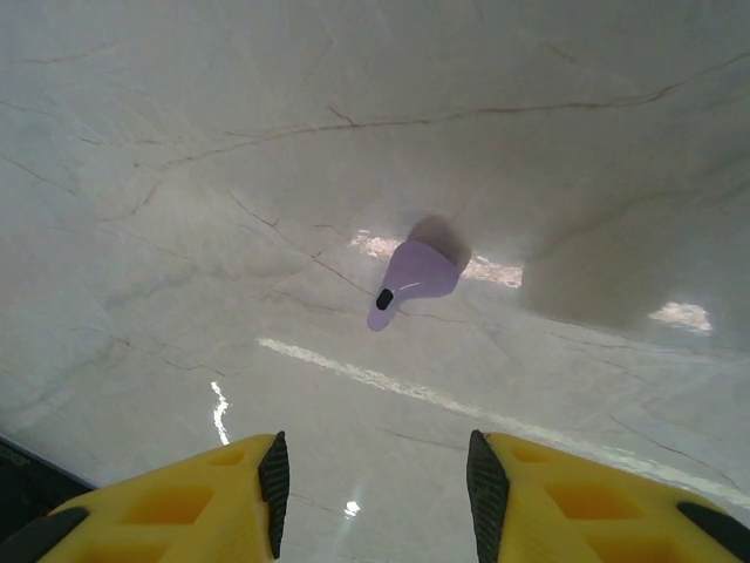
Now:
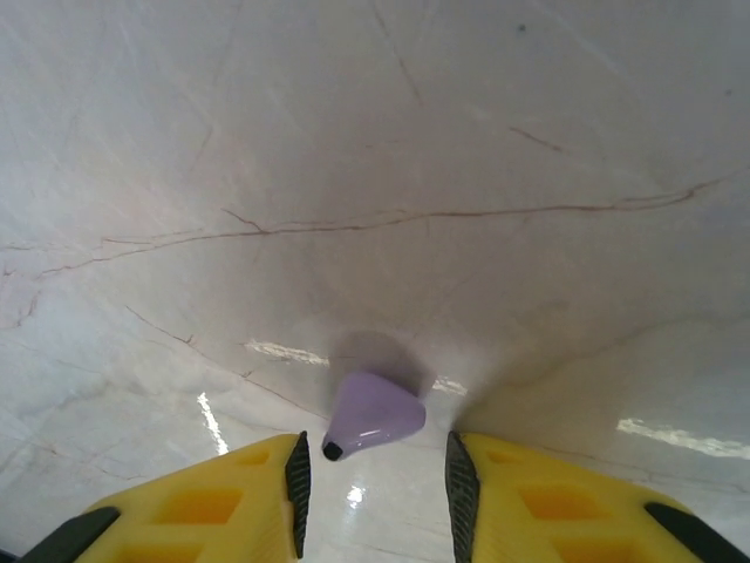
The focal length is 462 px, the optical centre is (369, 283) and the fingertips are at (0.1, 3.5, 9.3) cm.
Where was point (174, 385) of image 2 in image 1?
[252, 268]
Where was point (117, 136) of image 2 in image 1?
[258, 46]
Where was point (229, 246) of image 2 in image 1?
[325, 138]
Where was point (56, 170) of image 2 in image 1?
[203, 74]
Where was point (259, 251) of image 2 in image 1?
[348, 142]
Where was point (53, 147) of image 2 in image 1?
[205, 55]
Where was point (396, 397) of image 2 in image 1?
[436, 261]
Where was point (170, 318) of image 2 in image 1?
[263, 203]
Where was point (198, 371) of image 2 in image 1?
[276, 253]
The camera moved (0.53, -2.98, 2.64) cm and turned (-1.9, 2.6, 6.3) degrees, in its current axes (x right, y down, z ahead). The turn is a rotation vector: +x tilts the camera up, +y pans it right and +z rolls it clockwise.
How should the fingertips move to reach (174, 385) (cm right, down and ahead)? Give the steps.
In image 1: (252, 268)
Lens distortion: small
Corrected for the turn = (252, 268) rotated by (1.9, -2.6, -6.3) degrees = (227, 267)
Disparity in y = 267 - 385 = -118 px
Pixels from centre = 267 - 283 = -16 px
Depth = (focal length · move down - pixels from centre · move ahead) / disparity = (462 · (-2.98) - (-16) · 2.64) / (-118) = (-1376.76 - (-42.24)) / (-118) = -1334.52 / (-118) = 11.3 cm
Right of the camera = (x - centre x) · depth / focal length = (174 - 369) · 11.3 / 462 = -4.8 cm
Down from the camera = (y - centre y) · depth / focal length = (385 - 283) · 11.3 / 462 = 2.5 cm
From the fingertips = (right, down, depth) - fingertips = (-4.8, 2.5, 11.3) - (0.1, 3.5, 9.3) = (-4.9, -1.0, 2.0) cm
If I closed now, would that point be between the fingertips? no
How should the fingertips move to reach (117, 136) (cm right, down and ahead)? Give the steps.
In image 1: (258, 46)
Lens distortion: small
Corrected for the turn = (258, 46) rotated by (1.9, -2.6, -6.3) degrees = (206, 38)
Disparity in y = 38 - 136 = -98 px
Pixels from centre = 38 - 283 = -245 px
Depth = (focal length · move down - pixels from centre · move ahead) / disparity = (462 · (-2.98) - (-245) · 2.64) / (-98) = (-1376.76 - (-646.8)) / (-98) = -729.96 / (-98) = 7.4 cm
Right of the camera = (x - centre x) · depth / focal length = (117 - 369) · 7.4 / 462 = -4.0 cm
Down from the camera = (y - centre y) · depth / focal length = (136 - 283) · 7.4 / 462 = -2.4 cm
From the fingertips = (right, down, depth) - fingertips = (-4.0, -2.4, 7.4) - (0.1, 3.5, 9.3) = (-4.1, -5.9, -1.9) cm
If I closed now, would that point be between the fingertips? no
